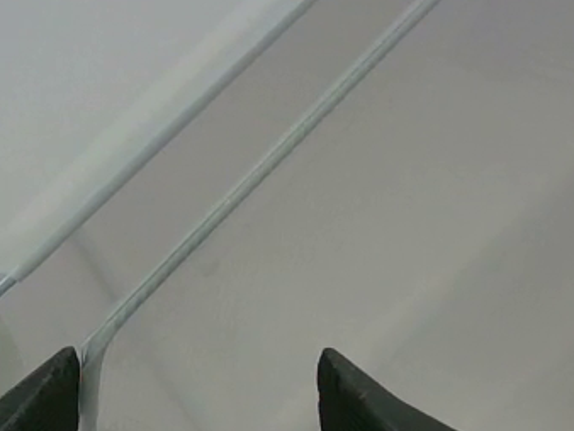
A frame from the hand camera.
camera range to the spot at pixel 60,119 ... 17.4 centimeters
Euclidean the spot at pixel 19,194–the spot at pixel 252,39 ... 7.0 centimeters
the spot at pixel 48,411 depth (from camera) ... 11.1 centimeters
